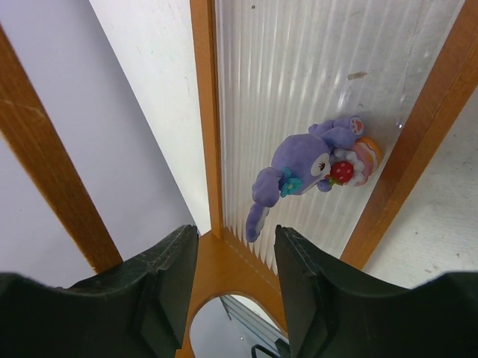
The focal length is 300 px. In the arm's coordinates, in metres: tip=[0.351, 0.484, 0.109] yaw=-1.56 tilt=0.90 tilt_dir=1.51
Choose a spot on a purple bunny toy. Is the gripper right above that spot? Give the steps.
Purple bunny toy: at (299, 167)
Going straight down, the gripper lands at: (345, 142)
Offset right in the image ≈ 0.007 m (as if seen from straight overhead; perspective puts the point's pixel left of the landing spot)
Offset up in the image ≈ 0.016 m (as if seen from straight overhead; perspective puts the point's pixel below the landing spot)
Image right, in the arm's axes = (cos(yaw), sin(yaw)) = (cos(-1.56), sin(-1.56)) = (0.011, -1.000)
Image up, in the arm's axes = (-sin(yaw), cos(yaw)) = (1.000, 0.011)
Move = offset right · image right + offset up · image up = 0.007 · (0.011, -1.000) + 0.016 · (1.000, 0.011) = (0.016, -0.007) m
New position = tip + move = (0.351, 0.484) + (0.016, -0.007) = (0.367, 0.477) m
Length of the move = √(0.016² + (-0.007)²) = 0.017 m
Lined up (within 0.02 m)? 0.017 < 0.02, so yes
